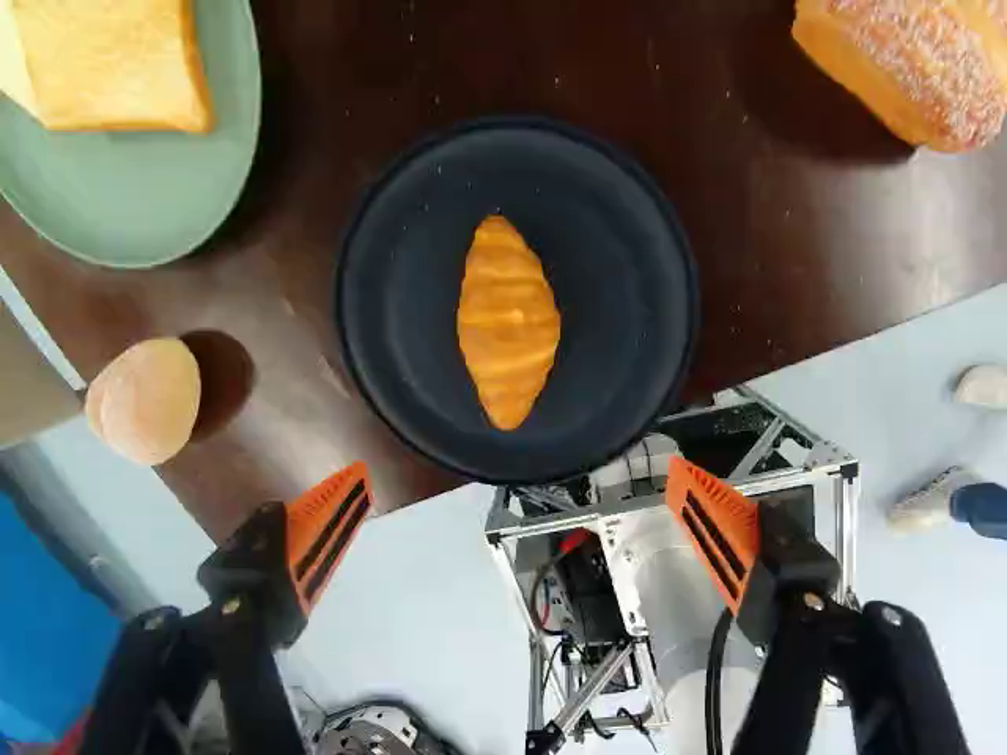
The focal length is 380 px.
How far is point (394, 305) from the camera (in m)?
0.255
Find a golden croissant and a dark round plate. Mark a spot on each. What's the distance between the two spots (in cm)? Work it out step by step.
Golden croissant: pixel (509, 315), depth ≈ 21.6 cm
Dark round plate: pixel (603, 232), depth ≈ 22.8 cm
Offset across the image ≈ 7.8 cm
Depth offset = 22.8 - 21.6 = 1.2 cm
Distance = sqrt(offset across the image^2 + depth offset^2) = sqrt(7.8^2 + 1.2^2) = 7.9 cm
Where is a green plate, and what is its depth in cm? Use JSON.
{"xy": [123, 200], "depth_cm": 25.0}
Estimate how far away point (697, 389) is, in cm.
27.2
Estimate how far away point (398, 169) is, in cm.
22.5
